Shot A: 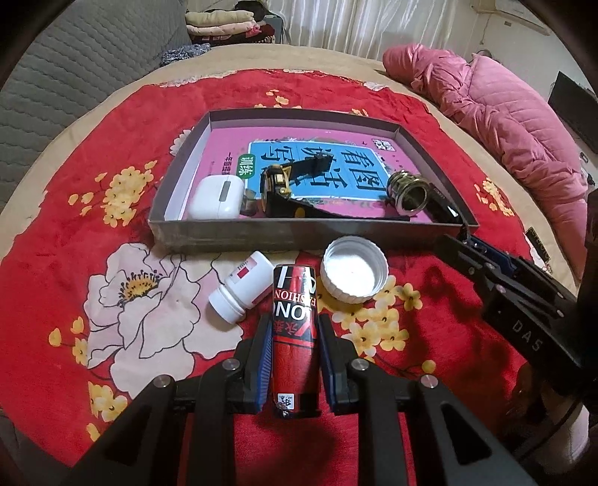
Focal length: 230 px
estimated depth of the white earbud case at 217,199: 172 millimeters
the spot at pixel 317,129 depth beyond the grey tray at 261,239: 131 millimeters
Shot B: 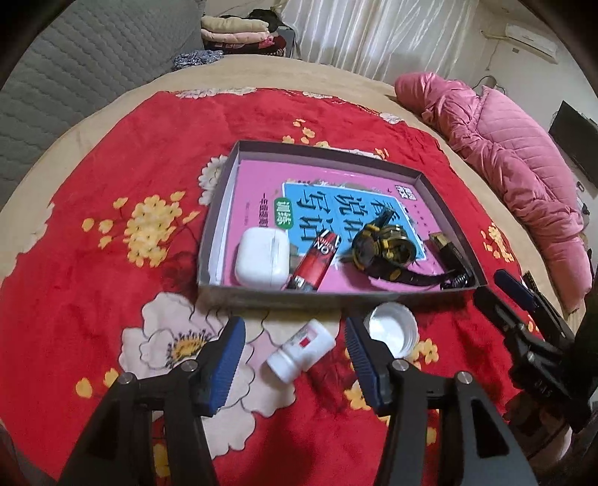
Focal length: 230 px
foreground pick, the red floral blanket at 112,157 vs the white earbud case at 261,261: The white earbud case
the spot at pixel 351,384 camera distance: 162 millimeters
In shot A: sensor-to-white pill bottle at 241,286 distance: 140 millimeters
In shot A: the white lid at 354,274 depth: 169 millimeters
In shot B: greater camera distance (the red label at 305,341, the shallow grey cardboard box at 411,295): The shallow grey cardboard box
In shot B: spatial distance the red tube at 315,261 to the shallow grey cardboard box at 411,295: 90 millimeters
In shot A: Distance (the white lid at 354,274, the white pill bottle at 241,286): 83 millimeters
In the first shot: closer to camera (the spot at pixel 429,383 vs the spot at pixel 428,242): The spot at pixel 429,383
